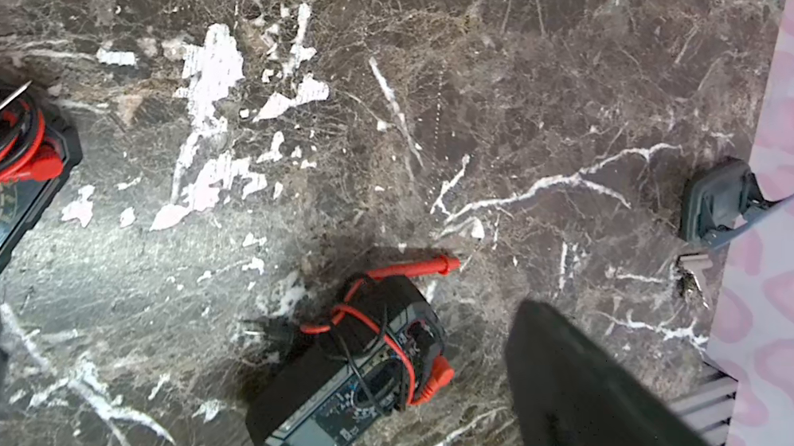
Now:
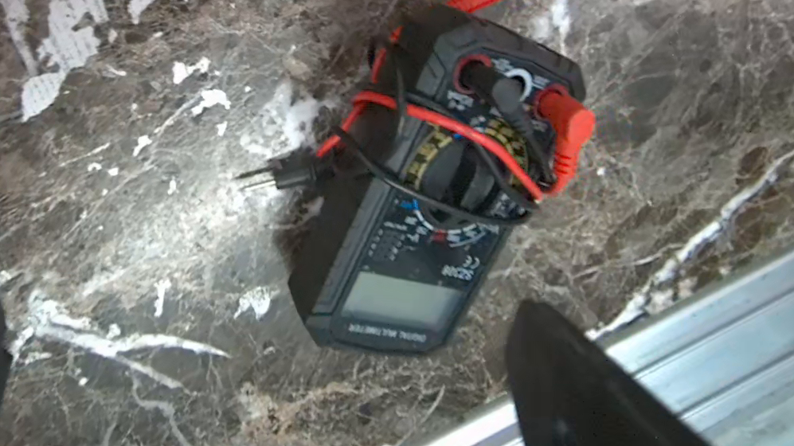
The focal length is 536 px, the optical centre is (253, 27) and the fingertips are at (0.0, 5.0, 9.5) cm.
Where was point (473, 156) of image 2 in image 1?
[392, 371]
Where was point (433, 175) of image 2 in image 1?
[369, 373]
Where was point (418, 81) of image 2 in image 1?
[392, 322]
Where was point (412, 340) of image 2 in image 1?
out of view
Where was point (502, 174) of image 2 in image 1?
[401, 388]
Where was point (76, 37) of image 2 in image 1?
[208, 191]
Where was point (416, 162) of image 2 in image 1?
[369, 364]
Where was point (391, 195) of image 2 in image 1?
[349, 378]
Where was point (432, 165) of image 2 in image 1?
[373, 368]
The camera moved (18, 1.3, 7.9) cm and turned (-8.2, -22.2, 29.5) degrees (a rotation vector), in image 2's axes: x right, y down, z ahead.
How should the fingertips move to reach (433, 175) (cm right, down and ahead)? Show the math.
Same point in image 1: (369, 373)
Lens distortion: small
Without the rotation = (369, 373) rotated by (8.2, 22.2, -29.5) degrees = (769, 171)
Shift in x = 769 − 433 = 336 px
Pixels from centre = 769 − 253 = 516 px
Depth = (focal length × move right − pixels from centre × move ahead) ÷ shift = (536 × 18 − 516 × 7.9) ÷ 336 = (9648 − 4076.4) ÷ 336 = 5571.6 ÷ 336 = 16.6 cm
Right of the camera ≈ 5.6 cm
Down from the camera ≈ 4.3 cm
Offset = (right, down, depth) − fingertips = (5.6, 4.3, 16.6) − (0.0, 5.0, 9.5) = (5.6, -0.7, 7.1) cm
Would closing now pinch that exact spot? no
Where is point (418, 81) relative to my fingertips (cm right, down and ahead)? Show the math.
Same point in image 1: (392, 322)
Lens distortion: small
Without the rotation = (392, 322) rotated by (8.2, 22.2, -29.5) degrees = (773, 109)
Shift in x = 773 − 418 = 355 px
Pixels from centre = 773 − 253 = 520 px
Depth = (focal length × move right − pixels from centre × move ahead) ÷ shift = (536 × 18 − 520 × 7.9) ÷ 355 = (9648 − 4108) ÷ 355 = 5540 ÷ 355 = 15.6 cm
Right of the camera = (x − centre x) × depth ÷ focal length = (418 − 253) × 15.6 ÷ 536 = 4.8 cm
Down from the camera = (y − centre y) × depth ÷ focal length = (81 − 27) × 15.6 ÷ 536 = 1.6 cm
Offset = (right, down, depth) − fingertips = (4.8, 1.6, 15.6) − (0.0, 5.0, 9.5) = (4.8, -3.4, 6.1) cm
Would closing now pinch that exact spot? no
